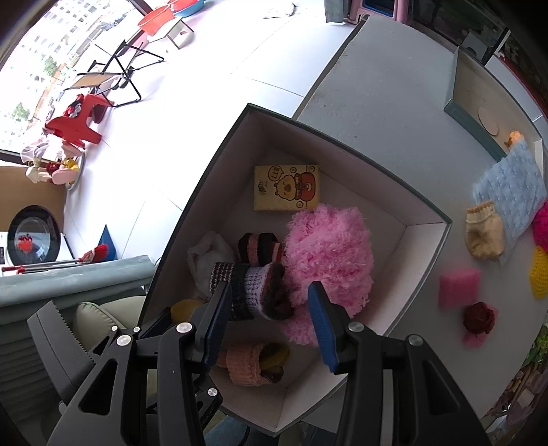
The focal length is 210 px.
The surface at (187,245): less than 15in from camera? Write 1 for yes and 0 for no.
1

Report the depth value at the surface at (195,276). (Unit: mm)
202mm

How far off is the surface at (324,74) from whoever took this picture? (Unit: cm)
24.1cm

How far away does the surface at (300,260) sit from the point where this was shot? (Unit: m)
0.165m

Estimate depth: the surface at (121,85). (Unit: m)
1.096m

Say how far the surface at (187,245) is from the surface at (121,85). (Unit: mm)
1931mm

